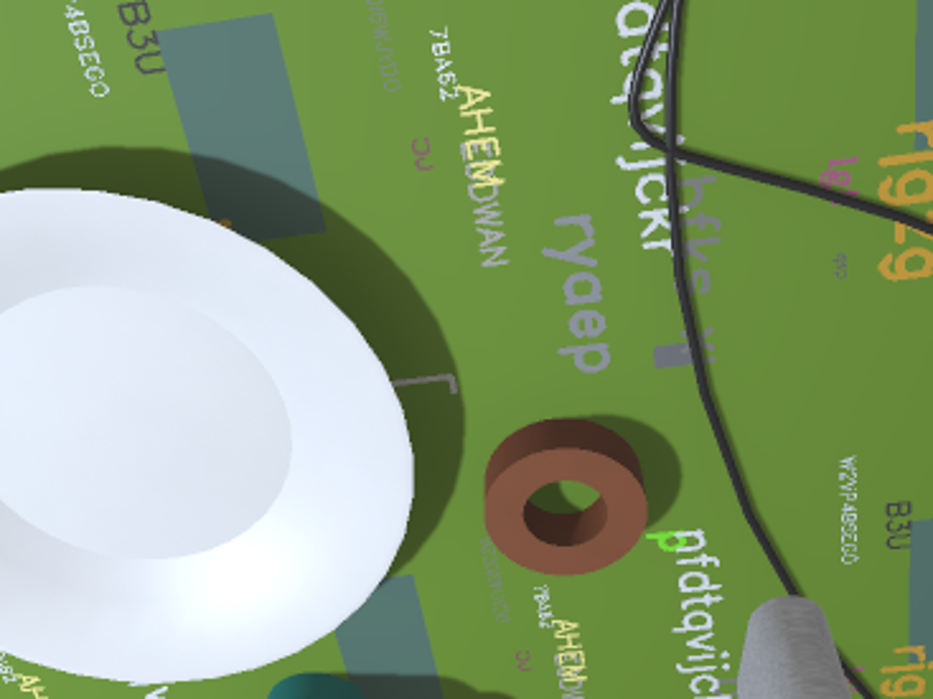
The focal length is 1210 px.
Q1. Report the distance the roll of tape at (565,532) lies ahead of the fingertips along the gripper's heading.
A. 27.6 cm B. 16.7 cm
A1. A

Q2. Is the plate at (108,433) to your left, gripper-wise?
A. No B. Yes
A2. B

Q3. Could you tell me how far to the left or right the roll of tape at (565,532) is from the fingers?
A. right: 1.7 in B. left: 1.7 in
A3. A

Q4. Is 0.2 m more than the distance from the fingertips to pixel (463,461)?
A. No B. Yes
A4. A

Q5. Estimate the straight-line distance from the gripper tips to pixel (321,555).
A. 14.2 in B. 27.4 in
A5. A

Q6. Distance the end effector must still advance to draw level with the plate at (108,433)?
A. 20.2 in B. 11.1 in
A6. B

